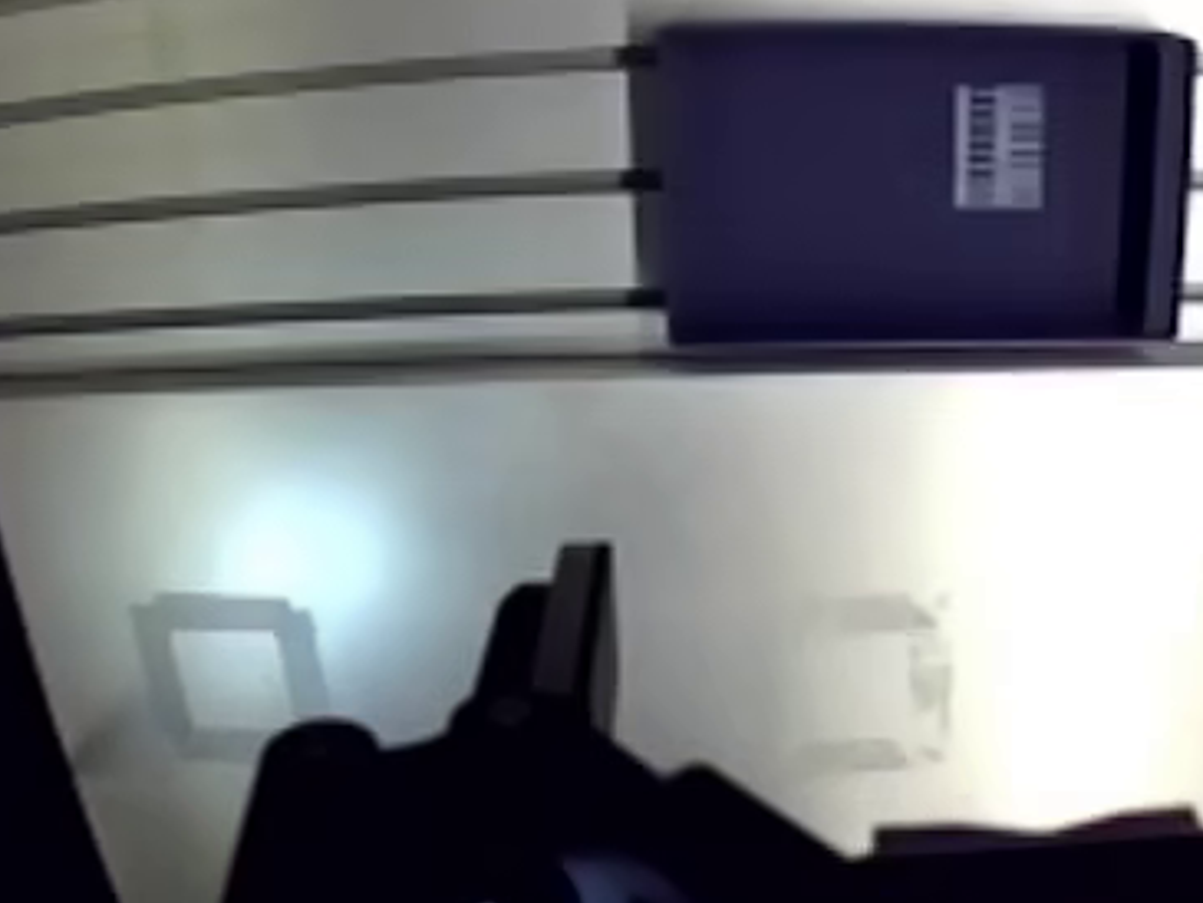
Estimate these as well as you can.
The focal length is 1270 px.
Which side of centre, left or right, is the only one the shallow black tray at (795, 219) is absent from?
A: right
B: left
B: left
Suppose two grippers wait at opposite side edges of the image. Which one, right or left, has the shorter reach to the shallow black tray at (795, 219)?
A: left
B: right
B: right
